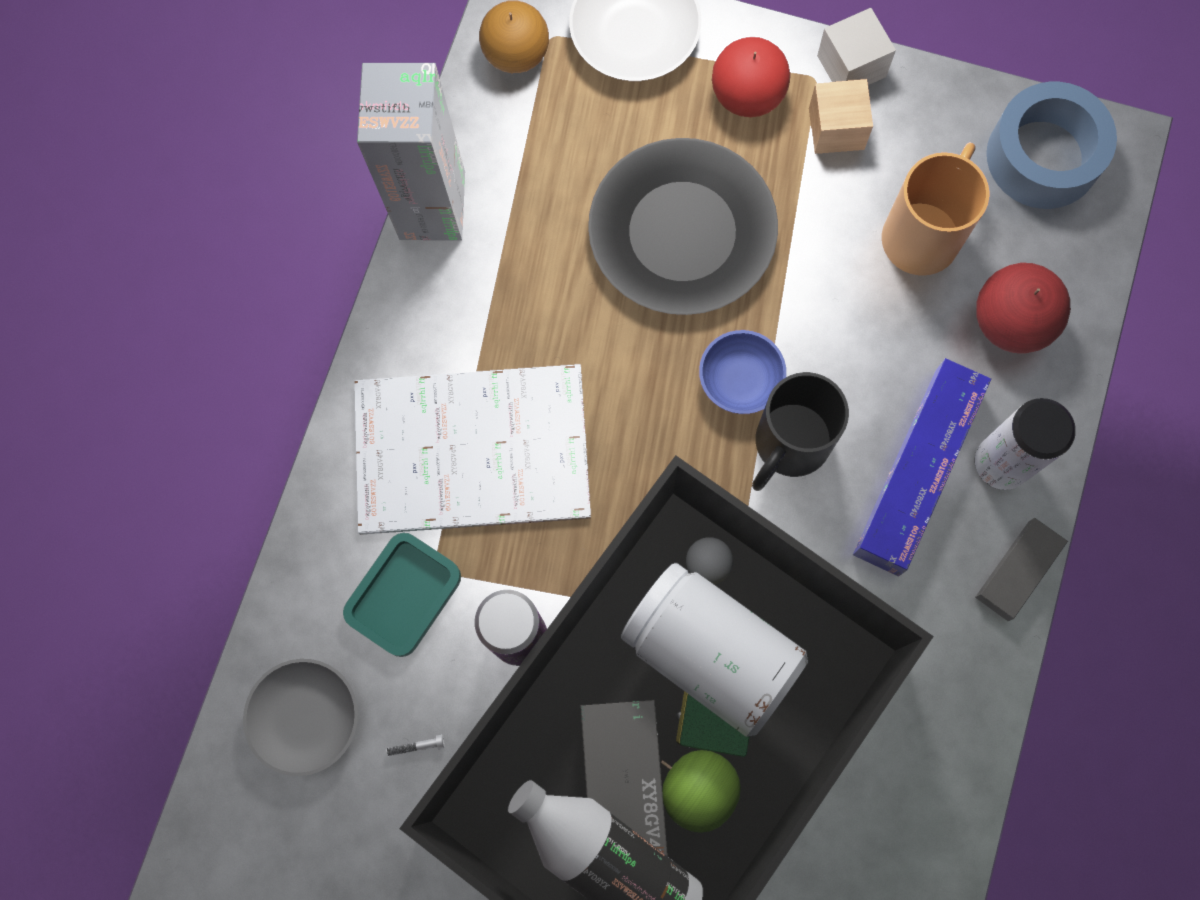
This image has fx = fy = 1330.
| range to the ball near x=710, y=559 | 4 ft |
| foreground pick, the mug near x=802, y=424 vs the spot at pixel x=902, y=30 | the mug near x=802, y=424 |
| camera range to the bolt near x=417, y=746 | 4 ft |
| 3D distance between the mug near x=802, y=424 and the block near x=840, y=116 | 1 ft |
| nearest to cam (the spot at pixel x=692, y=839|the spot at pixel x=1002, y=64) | the spot at pixel x=692, y=839 |
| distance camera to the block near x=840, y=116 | 4 ft |
